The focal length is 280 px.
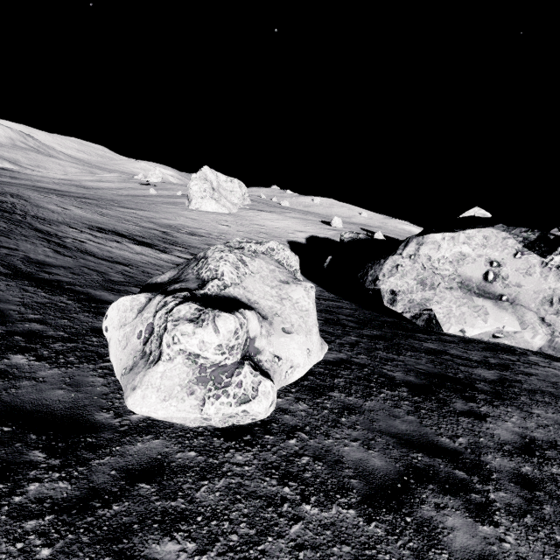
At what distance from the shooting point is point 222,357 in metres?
3.72

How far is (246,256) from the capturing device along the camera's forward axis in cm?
692

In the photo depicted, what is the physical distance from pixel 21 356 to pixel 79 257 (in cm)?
961

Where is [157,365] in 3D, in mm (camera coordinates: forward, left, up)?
(3738, 1641, -1139)

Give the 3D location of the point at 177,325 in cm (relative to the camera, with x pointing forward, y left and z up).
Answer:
(368, 135, -60)

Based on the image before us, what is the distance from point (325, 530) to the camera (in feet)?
10.0

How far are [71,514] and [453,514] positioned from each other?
4.42 metres

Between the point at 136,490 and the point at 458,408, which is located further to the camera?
the point at 458,408

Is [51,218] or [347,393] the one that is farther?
[51,218]

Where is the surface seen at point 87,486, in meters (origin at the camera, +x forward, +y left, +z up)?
(2.88, 1.99, -2.12)

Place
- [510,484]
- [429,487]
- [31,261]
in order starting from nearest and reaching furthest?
[429,487] < [510,484] < [31,261]

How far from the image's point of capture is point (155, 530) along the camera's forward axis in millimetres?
2643

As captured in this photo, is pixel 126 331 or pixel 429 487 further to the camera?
pixel 126 331

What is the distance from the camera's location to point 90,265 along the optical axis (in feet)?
38.9

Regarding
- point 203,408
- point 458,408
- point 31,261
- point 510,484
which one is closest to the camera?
point 203,408

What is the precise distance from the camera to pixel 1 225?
13938 millimetres

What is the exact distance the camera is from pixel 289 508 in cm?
321

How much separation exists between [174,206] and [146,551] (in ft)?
160

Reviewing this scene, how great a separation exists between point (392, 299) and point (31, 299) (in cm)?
1404

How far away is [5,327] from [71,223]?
18236 millimetres

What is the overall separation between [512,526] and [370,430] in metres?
2.03

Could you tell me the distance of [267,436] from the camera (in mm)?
4293

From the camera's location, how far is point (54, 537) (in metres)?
2.39
